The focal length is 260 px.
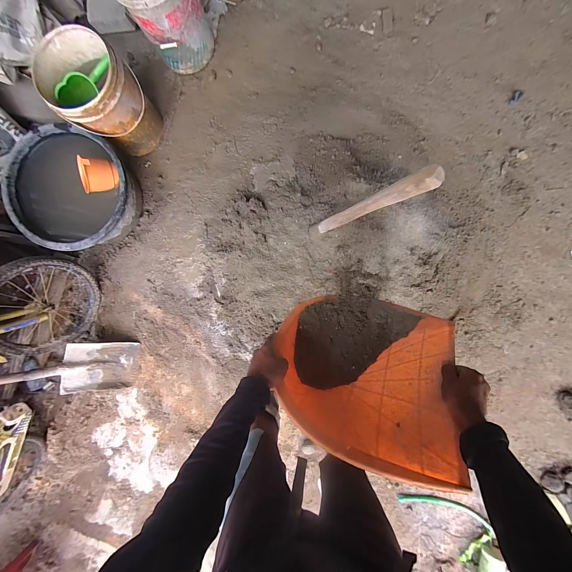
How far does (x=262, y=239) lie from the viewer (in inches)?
45.62

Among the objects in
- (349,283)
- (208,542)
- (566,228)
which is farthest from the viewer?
(566,228)

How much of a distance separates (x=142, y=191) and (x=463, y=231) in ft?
5.15

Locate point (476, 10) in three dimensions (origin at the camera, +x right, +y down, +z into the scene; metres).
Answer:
(0.829, -1.197, 1.117)

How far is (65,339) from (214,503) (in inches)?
50.77

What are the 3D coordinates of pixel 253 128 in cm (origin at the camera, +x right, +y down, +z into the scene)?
(-16.0, -76.6, 125.1)

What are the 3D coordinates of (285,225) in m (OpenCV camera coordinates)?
(-0.001, -0.276, 1.168)

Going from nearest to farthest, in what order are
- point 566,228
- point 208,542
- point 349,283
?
1. point 208,542
2. point 349,283
3. point 566,228

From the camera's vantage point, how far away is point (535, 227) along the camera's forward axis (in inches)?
46.09

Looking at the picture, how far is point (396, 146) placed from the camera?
1.19m

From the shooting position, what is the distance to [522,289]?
1.19m

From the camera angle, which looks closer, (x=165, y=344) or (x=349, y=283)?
(x=349, y=283)

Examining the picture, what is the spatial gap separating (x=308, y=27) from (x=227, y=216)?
956 mm

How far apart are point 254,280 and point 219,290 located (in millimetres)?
220

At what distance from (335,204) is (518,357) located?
111.1cm

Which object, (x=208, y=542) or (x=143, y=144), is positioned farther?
(x=143, y=144)

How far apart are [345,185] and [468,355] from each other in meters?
0.97

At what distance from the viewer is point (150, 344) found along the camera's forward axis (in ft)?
4.34

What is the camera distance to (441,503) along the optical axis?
1.24m

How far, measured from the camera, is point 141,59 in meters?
1.26

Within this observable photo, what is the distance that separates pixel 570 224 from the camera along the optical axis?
1154 millimetres

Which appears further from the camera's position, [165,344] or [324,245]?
[165,344]

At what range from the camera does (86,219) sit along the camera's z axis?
50.86 inches
